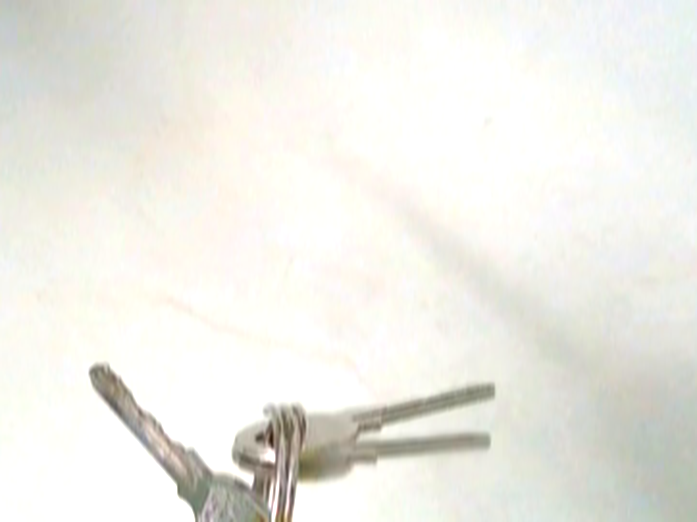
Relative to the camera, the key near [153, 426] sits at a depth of 7 in.
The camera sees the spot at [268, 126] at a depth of 7 in.
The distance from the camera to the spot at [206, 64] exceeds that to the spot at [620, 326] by 2 in.
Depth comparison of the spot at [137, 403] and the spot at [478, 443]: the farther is the spot at [137, 403].
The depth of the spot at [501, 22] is 6 in.
